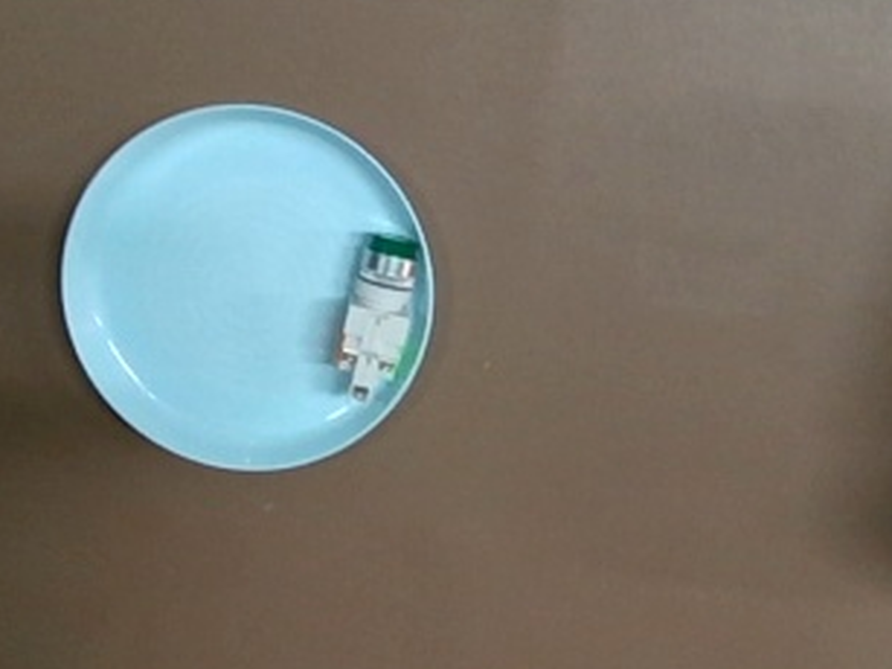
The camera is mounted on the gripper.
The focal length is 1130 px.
How wide should I open the fingers to get around the blue plate?
[1] 40.5 cm
[2] 18.4 cm
[3] 195.1 cm
[4] 88.9 cm
=> 2
